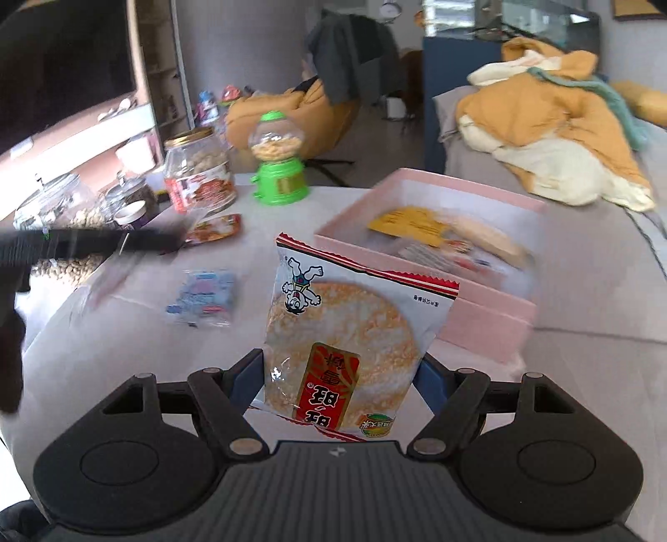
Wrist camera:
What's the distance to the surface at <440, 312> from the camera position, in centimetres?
10.0 centimetres

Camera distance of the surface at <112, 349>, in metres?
0.264 metres

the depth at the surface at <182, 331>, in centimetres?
28.2 centimetres

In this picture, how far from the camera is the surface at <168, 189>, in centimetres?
45.4 centimetres

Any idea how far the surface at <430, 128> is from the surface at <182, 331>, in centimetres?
152.2 centimetres

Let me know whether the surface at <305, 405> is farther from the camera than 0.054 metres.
yes

